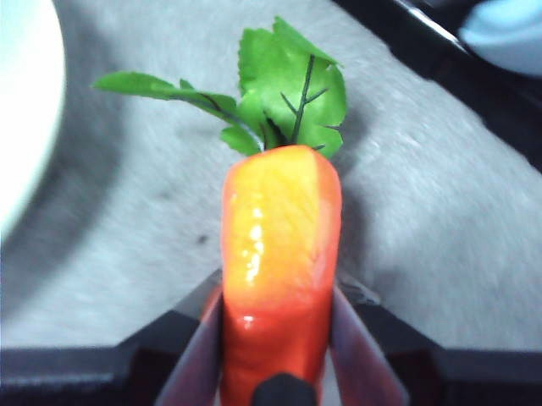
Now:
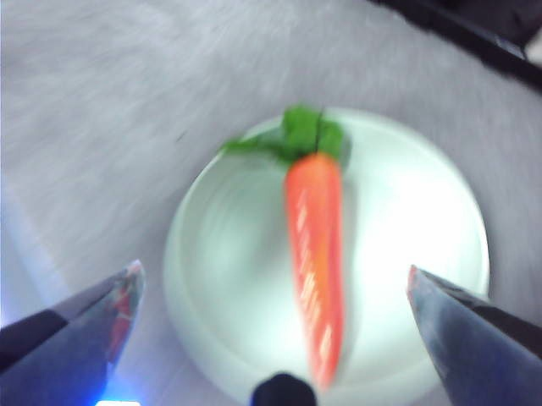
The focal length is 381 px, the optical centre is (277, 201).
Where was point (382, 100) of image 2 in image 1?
out of view
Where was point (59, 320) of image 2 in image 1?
on the gripper
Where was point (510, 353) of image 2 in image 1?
on the gripper
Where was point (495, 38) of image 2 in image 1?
out of view
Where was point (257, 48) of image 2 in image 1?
out of view
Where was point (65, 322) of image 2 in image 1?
on the gripper
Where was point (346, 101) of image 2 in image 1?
out of view
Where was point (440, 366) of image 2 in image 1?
on the gripper
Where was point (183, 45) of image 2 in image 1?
out of view
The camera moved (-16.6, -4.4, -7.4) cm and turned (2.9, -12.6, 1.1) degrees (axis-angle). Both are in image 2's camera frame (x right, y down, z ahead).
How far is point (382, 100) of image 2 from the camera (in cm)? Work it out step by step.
Same point in image 1: out of view, so can't triangulate
Estimated depth ≈ 30.9 cm
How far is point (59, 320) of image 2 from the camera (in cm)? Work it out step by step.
Same point in image 1: it moves with the camera, so can't triangulate
Estimated depth ≈ 7.0 cm
